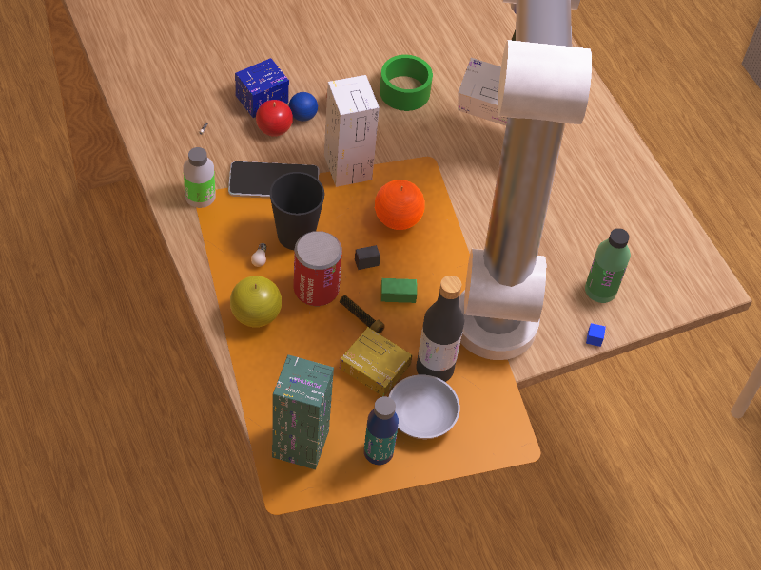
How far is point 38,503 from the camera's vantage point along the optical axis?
280.3 cm

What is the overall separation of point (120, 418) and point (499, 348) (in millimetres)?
1083

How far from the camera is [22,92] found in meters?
3.421

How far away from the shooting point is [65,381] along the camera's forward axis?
296.7 centimetres

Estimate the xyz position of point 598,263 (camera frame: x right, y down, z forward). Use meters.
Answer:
(0.345, -0.034, 2.189)

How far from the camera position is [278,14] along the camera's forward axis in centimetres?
258.0

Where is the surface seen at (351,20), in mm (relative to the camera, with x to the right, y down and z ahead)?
(-54, -495, 2585)

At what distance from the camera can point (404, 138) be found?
7.970 feet

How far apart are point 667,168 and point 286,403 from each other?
5.858 ft

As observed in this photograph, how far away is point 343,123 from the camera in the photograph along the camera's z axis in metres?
2.222

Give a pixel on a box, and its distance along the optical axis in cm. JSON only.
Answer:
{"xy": [261, 85], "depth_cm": 239.6}

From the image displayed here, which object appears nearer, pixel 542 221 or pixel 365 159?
pixel 542 221

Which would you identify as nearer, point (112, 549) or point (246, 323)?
point (246, 323)

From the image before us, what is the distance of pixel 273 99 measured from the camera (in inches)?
95.44

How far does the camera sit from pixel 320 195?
7.293ft

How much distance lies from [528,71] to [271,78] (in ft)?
2.298

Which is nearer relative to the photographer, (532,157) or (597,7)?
(532,157)

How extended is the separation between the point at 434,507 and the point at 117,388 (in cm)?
72.4
